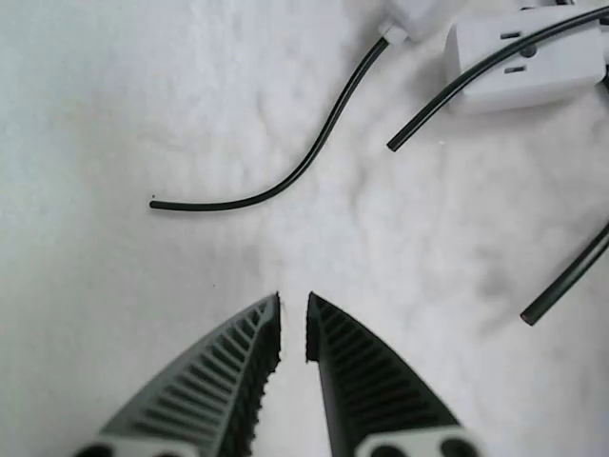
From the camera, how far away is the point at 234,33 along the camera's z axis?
16.7 cm

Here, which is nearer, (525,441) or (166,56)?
(525,441)

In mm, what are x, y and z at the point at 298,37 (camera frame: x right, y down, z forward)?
(1, -70, 164)

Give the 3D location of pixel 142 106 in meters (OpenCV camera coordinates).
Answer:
(-0.061, -0.047, 0.172)

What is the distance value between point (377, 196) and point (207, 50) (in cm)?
8.6

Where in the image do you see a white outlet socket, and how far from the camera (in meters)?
[527,62], 0.134 meters

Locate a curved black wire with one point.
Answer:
[284,182]

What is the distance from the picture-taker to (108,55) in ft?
0.57

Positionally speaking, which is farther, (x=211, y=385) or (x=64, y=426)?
(x=64, y=426)

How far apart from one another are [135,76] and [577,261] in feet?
0.57

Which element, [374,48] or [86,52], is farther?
[86,52]

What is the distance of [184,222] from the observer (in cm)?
16.8

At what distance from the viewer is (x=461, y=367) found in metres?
0.15

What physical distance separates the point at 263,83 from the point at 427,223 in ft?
0.26

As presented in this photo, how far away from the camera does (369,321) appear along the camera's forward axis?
157mm

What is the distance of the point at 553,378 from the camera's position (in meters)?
0.15

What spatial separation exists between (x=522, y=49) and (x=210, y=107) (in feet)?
0.36

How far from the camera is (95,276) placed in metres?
0.17

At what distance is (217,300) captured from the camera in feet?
0.54
